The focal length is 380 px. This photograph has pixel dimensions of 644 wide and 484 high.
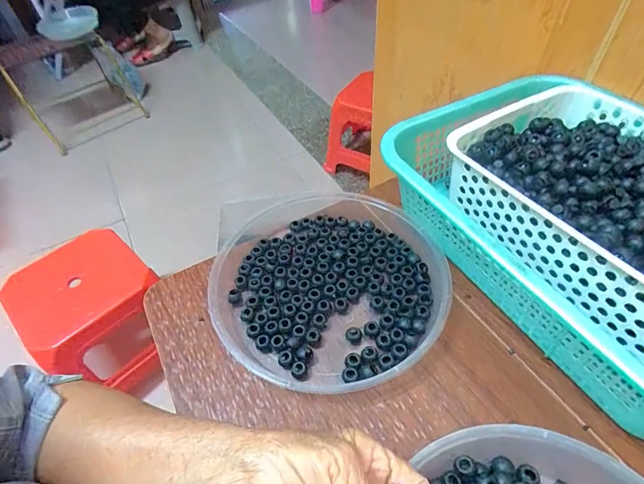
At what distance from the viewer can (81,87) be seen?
225.2 centimetres

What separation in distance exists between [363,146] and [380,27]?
696mm

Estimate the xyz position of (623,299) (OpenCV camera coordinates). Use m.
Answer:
(0.227, 0.043, 0.282)

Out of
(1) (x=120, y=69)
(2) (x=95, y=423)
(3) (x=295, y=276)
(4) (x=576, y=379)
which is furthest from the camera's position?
(1) (x=120, y=69)

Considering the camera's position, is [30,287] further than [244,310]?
Yes

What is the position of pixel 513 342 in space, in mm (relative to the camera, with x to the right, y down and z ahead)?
(184, 96, 360)

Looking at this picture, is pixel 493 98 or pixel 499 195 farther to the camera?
pixel 493 98

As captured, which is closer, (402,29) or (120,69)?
(402,29)

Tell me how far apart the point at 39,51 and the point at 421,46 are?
2.315 m

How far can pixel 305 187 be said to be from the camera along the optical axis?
1762 mm

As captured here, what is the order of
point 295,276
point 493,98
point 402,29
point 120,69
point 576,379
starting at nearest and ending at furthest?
point 576,379, point 295,276, point 493,98, point 402,29, point 120,69

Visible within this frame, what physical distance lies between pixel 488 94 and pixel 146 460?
0.513 meters

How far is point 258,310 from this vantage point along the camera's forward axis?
14.99 inches

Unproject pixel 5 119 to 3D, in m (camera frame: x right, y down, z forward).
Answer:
(-1.867, -0.719, 2.213)

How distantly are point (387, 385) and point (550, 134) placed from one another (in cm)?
31.6

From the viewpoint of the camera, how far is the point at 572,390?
329 mm

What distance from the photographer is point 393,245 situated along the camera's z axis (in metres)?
0.430

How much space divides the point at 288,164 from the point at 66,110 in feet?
5.189

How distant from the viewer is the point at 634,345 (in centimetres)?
29.3

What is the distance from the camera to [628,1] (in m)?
0.436

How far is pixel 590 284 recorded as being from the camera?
0.988 feet

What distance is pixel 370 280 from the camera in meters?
0.399
